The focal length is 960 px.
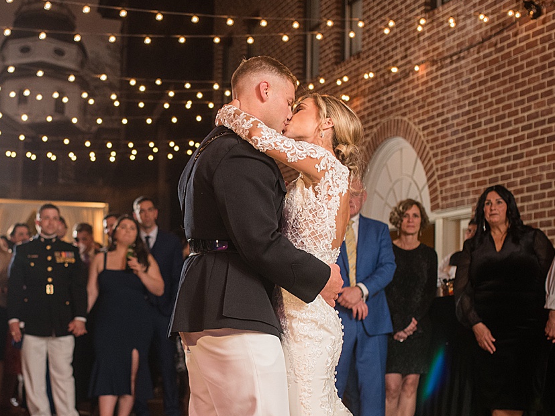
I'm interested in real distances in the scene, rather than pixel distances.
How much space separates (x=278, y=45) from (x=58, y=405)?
8062 millimetres

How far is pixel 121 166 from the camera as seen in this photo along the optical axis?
81.5ft

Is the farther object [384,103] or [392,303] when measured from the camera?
[384,103]

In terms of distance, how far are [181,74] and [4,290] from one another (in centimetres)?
1390

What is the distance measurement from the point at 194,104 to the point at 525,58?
1145 centimetres

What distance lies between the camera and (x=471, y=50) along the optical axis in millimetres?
8863

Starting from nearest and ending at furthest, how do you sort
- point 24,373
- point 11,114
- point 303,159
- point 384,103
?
1. point 303,159
2. point 24,373
3. point 384,103
4. point 11,114

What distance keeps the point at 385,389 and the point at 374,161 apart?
5.13 m

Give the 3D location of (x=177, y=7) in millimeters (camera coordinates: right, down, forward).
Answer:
(-2239, -4474, 21603)

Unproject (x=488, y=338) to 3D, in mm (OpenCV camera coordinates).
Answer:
(1166, 734, 5556)

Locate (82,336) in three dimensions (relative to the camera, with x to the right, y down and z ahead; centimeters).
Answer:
(-157, 104, 764)

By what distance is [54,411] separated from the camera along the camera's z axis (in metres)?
7.69

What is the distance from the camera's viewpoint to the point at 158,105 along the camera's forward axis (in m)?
20.2

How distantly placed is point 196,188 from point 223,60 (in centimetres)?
1484

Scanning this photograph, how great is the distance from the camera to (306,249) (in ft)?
9.63

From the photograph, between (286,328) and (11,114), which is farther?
(11,114)

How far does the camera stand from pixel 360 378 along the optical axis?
18.1 ft

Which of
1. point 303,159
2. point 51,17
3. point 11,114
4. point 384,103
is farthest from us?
point 51,17

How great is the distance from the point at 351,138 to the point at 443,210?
5.81 m

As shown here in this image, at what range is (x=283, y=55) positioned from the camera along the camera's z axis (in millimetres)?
13322

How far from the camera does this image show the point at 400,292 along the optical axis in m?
5.99

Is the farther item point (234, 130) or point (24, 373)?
point (24, 373)

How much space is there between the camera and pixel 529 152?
7.95m
